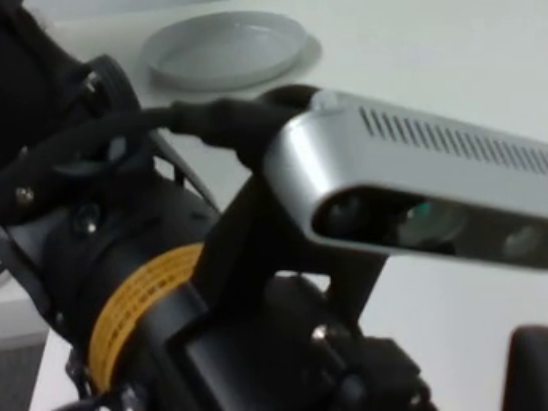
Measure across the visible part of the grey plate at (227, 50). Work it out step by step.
True size ~ 20.5 cm
Opposite edges: (144, 59), (305, 43)
Apparent size = sqrt((305 - 144)**2 + (59 - 43)**2) = 162 px
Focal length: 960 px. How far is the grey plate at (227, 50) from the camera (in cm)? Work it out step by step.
Distance from the camera = focal length * true size / apparent size = 960 * 20.5 / 162 = 121.5 cm
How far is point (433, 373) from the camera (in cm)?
63.7
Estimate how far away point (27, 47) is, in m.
0.319
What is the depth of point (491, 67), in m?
1.065
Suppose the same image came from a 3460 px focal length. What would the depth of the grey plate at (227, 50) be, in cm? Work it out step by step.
Distance from the camera = focal length * true size / apparent size = 3460 * 20.5 / 162 = 437.8 cm
